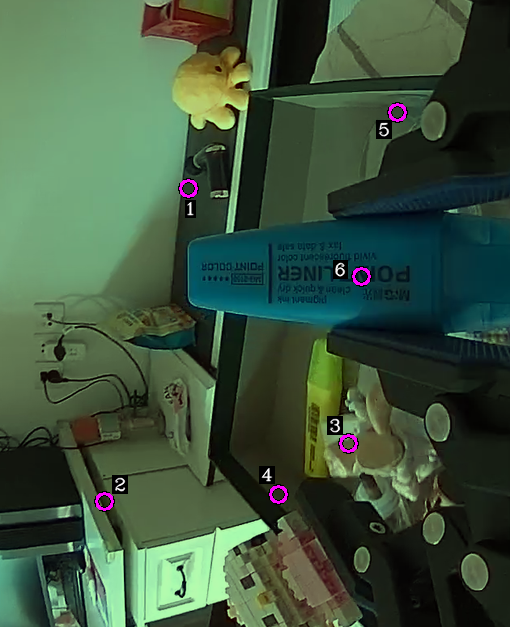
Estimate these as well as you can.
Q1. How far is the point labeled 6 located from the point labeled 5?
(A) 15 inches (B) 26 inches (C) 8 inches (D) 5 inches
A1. C

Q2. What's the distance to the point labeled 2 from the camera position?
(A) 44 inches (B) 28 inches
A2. A

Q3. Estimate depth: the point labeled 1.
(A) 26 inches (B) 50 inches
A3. B

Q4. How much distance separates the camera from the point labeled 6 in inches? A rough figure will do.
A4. 4 inches

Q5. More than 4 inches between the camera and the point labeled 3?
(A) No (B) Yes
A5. B

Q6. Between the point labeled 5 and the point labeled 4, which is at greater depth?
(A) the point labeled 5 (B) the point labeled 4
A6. B

